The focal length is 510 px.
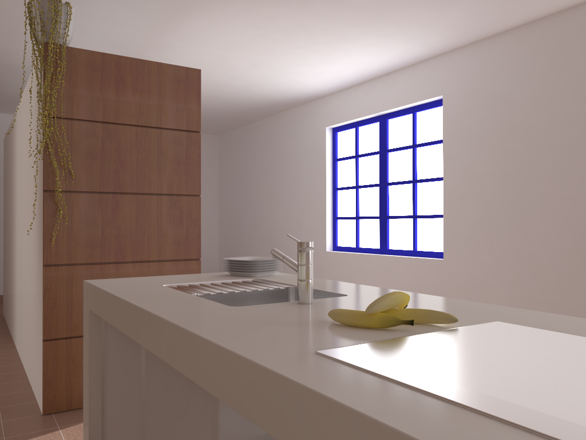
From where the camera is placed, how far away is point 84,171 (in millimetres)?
2830

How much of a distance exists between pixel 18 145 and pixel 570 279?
168 inches

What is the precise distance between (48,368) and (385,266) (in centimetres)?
322

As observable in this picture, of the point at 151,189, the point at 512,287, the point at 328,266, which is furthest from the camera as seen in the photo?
the point at 328,266

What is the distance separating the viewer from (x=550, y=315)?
3.96ft

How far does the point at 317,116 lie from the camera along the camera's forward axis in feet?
19.7

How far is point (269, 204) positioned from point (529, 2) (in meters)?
4.23

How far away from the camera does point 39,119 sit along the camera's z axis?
2713mm

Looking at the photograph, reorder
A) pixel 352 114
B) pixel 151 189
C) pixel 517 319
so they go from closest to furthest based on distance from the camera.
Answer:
pixel 517 319 → pixel 151 189 → pixel 352 114

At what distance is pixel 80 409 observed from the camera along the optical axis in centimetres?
279

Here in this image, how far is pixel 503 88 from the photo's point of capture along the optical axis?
154 inches

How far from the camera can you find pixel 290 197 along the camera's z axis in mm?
6516

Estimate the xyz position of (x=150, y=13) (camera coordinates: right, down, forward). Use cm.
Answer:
(-100, -145, 356)

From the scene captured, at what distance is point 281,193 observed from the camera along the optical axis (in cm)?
669

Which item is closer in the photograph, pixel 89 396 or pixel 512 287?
pixel 89 396

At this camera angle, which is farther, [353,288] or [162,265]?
[162,265]

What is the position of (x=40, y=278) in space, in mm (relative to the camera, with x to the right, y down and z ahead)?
(-1404, 326, 2821)

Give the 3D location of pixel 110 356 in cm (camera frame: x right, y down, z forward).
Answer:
(-65, 49, 182)

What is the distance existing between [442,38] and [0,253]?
601 centimetres

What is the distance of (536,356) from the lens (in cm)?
82

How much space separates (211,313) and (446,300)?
673 mm

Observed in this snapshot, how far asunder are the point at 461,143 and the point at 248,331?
12.0 feet

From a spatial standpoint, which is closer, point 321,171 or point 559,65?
point 559,65
